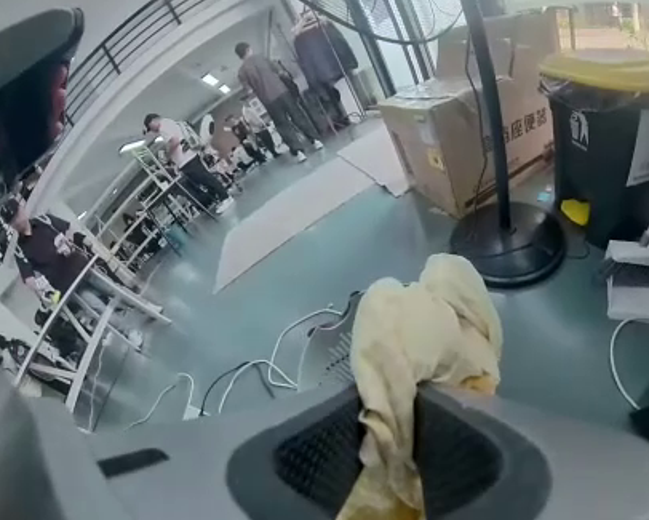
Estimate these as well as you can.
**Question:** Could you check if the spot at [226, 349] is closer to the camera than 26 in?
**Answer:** No

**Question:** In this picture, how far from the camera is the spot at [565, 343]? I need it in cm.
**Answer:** 39.3 cm

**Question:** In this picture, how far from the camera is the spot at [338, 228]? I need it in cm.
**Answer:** 134.9 cm

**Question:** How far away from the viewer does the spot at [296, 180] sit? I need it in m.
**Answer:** 2.481 m

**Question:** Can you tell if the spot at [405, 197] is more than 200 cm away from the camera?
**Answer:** No

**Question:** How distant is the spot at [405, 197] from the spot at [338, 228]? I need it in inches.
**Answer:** 15.9 in

